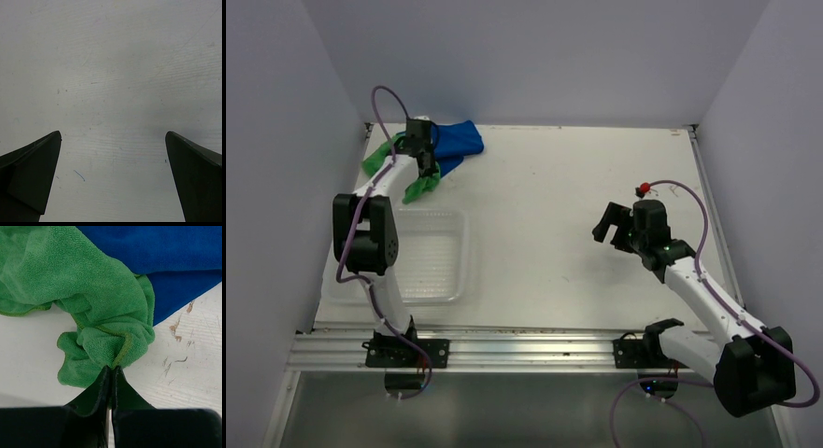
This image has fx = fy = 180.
How much distance separates the camera from the green towel at (88, 294)? Roughly is fine. Tell me briefly.
About 16 cm.
How much distance separates the camera from the blue towel at (181, 249)? Roughly is fine. Tell me briefly.
About 18 cm.
How much distance separates the camera from point (70, 352)? Roughly is fine. Tell me briefly.
About 20 cm.
How much distance separates the camera from point (139, 251)? Roughly is fine. Tell me briefly.
About 18 cm.
How much distance separates the camera from point (115, 385)? Roughly is fine. Tell me briefly.
About 10 cm.
How much distance separates the camera from point (154, 248)? Roughly is fine. Tell me briefly.
About 18 cm.
Tell me how far into the scene point (121, 311) sits, measured from the camera. Roughly is fine. Answer in a sentence.
It's 18 cm away.
Say the depth of point (79, 368). Roughly is fine. Tell me briefly.
Roughly 19 cm from the viewpoint.
